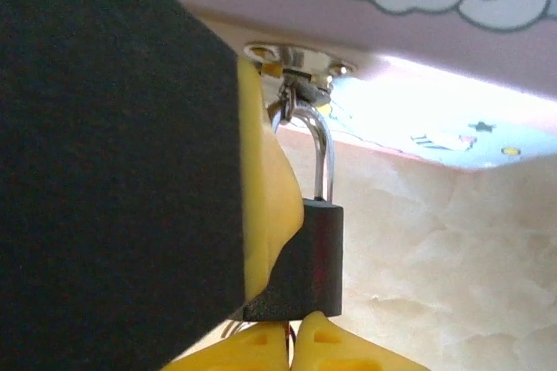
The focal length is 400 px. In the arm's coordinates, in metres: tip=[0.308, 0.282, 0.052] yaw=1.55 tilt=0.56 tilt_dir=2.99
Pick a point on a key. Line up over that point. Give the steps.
Key: pixel (288, 327)
Going straight down, the gripper lands at: (274, 305)
Error right in the picture ≈ 0.000 m
Error up in the picture ≈ 0.005 m (as if seen from straight overhead; perspective puts the point's pixel below the landing spot)
Picture right, in the arm's axes = (cos(yaw), sin(yaw)) = (cos(1.55), sin(1.55)) = (0.021, 1.000)
Picture up, in the arm's axes = (-sin(yaw), cos(yaw)) = (-1.000, 0.021)
Move = error right × picture right + error up × picture up = 0.000 × (0.021, 1.000) + 0.005 × (-1.000, 0.021) = (-0.005, 0.000) m
Goal = tip + move = (0.308, 0.282) + (-0.005, 0.000) = (0.303, 0.282) m
Distance to move = √((-0.005)² + 0.000²) = 0.005 m
Already lined up (within 0.02 m)? 0.005 < 0.02, so yes
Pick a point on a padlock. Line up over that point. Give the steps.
Padlock: pixel (315, 257)
Going straight down, the gripper lands at: (274, 305)
Error right in the picture ≈ 0.006 m
Error up in the picture ≈ 0.020 m
Picture right, in the arm's axes = (cos(yaw), sin(yaw)) = (cos(1.55), sin(1.55)) = (0.021, 1.000)
Picture up, in the arm's axes = (-sin(yaw), cos(yaw)) = (-1.000, 0.021)
Move = error right × picture right + error up × picture up = 0.006 × (0.021, 1.000) + 0.020 × (-1.000, 0.021) = (-0.020, 0.006) m
Goal = tip + move = (0.308, 0.282) + (-0.020, 0.006) = (0.288, 0.288) m
Distance to move = √((-0.020)² + 0.006²) = 0.021 m
Already lined up (within 0.02 m)? 0.021 ≥ 0.02, so no
